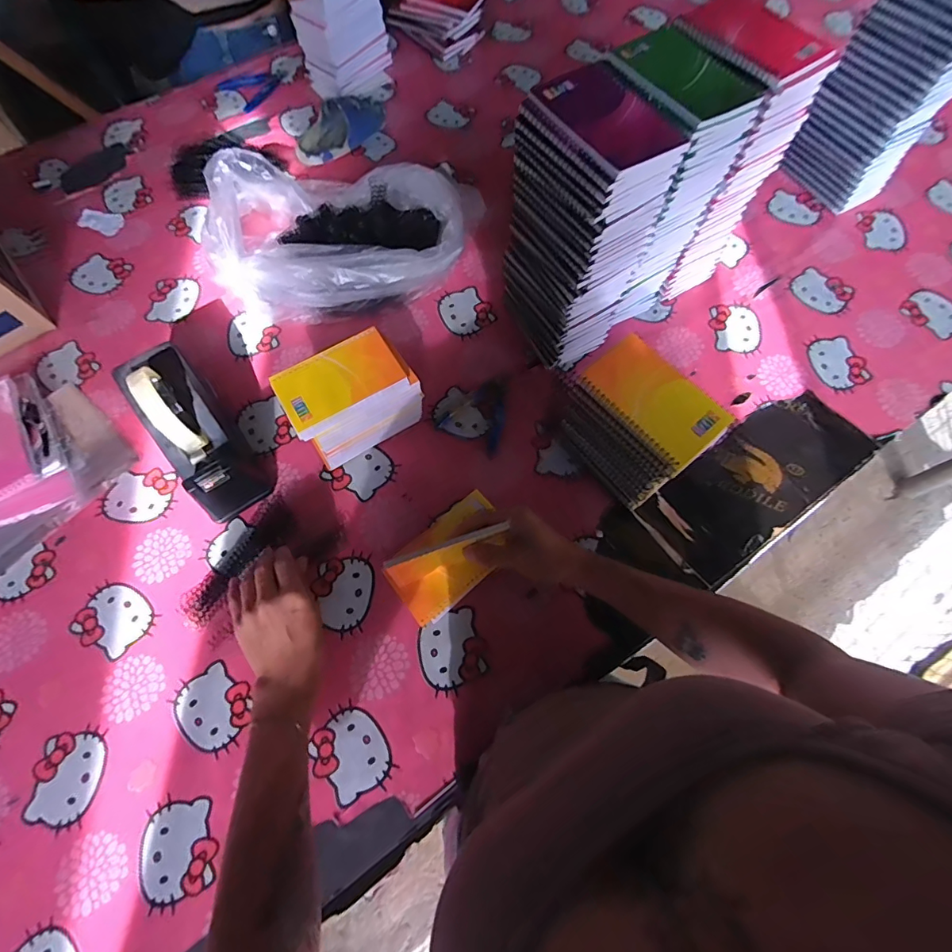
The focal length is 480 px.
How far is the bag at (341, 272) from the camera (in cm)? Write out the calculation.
Opposite edges: (202, 230), (462, 254)
Real size ≈ 37.1 cm
Size in the image = √((462 - 202)² + (254 - 230)²) = 261 px
Depth = focal length × real size / size in the image = 480 × 37.1 / 261 = 68.2 cm
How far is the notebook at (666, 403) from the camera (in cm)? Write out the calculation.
Opposite edges: (605, 352), (707, 447)
Real size ≈ 13.4 cm
Size in the image = √((707 - 605)² + (447 - 352)²) = 139 px
Depth = focal length × real size / size in the image = 480 × 13.4 / 139 = 46.3 cm
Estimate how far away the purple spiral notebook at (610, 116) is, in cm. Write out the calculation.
Opposite edges: (533, 90), (686, 145)
Real size ≈ 14.3 cm
Size in the image = √((686 - 533)² + (145 - 90)²) = 163 px
Depth = focal length × real size / size in the image = 480 × 14.3 / 163 = 42.1 cm
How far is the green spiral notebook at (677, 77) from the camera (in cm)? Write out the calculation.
Opposite edges: (608, 54), (764, 93)
Real size ≈ 15.0 cm
Size in the image = √((764 - 608)² + (93 - 54)²) = 161 px
Depth = focal length × real size / size in the image = 480 × 15.0 / 161 = 44.7 cm
